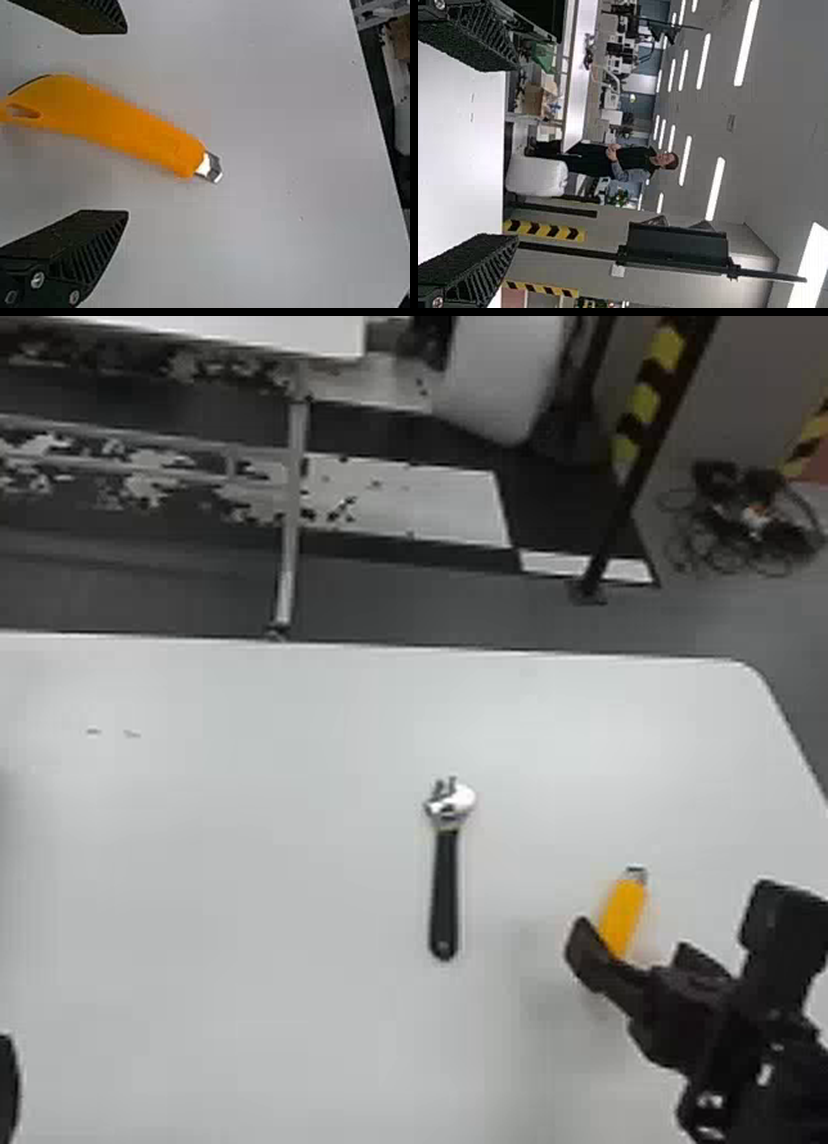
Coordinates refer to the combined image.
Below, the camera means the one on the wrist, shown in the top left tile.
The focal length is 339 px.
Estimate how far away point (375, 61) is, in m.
2.262
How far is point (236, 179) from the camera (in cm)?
28.4
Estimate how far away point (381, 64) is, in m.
2.319
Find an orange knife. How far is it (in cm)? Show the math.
Position in the image: (106, 121)
Edge pixels: (106, 147), (122, 96)
Apparent span = √((122 − 106)² + (147 − 96)²) = 53 px
Actual span ≈ 3.2 cm
Depth = focal length × actual span / apparent span = 339 × 3.2 / 53 = 20.5 cm
